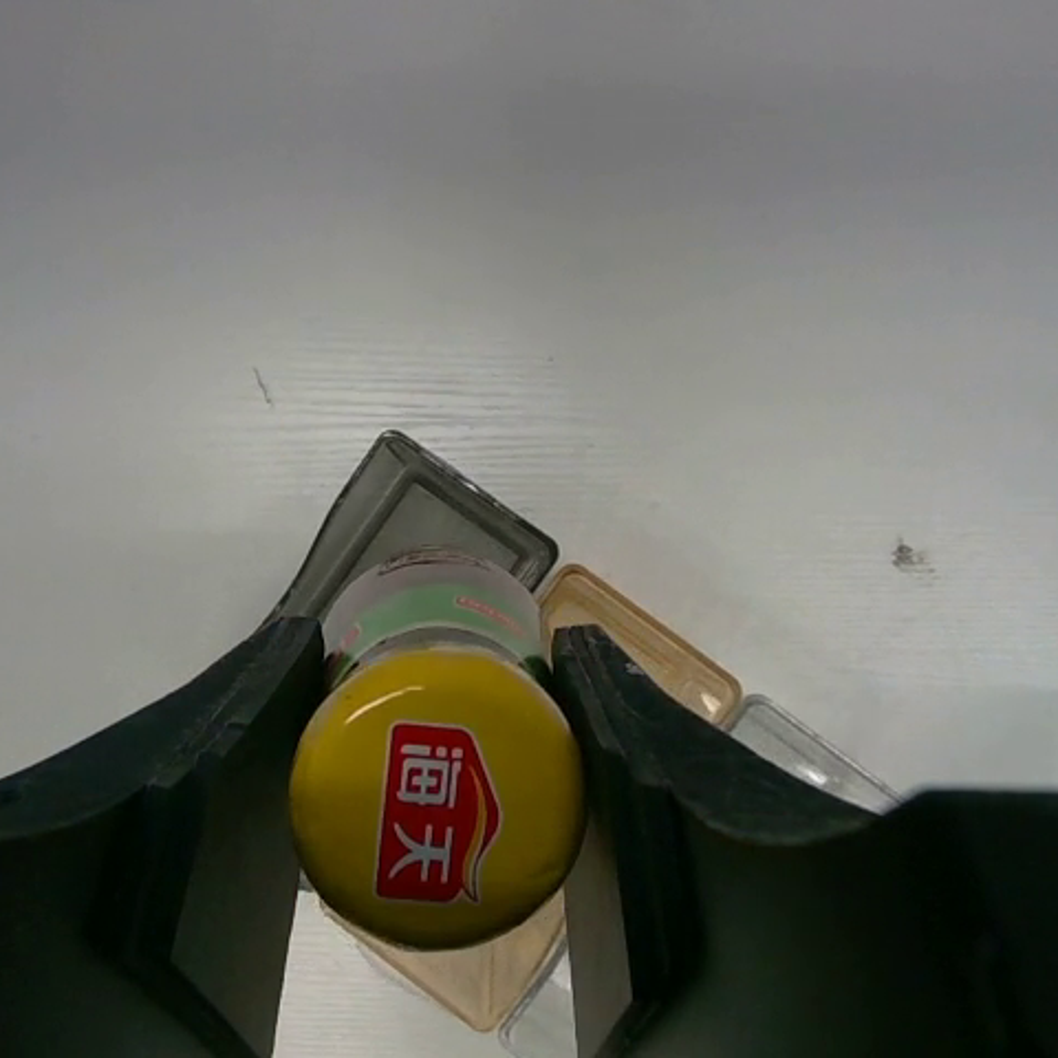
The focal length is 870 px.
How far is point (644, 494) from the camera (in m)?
0.378
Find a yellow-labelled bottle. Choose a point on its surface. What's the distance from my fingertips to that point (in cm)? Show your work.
Where the fingertips would meet: pixel (433, 641), depth ≈ 14.9 cm
Yellow-labelled bottle: pixel (437, 770), depth ≈ 9.1 cm
Forward = object depth - fingertip depth = 9.1 - 14.9 = -5.8 cm
Right of the fingertips ≈ 0.3 cm
Down from the fingertips ≈ 0.7 cm
Distance = sqrt(forward^2 + right^2 + down^2) = sqrt((-5.8)^2 + 0.3^2 + 0.7^2) = 5.8 cm
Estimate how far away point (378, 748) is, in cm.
9.2
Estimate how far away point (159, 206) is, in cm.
39.5
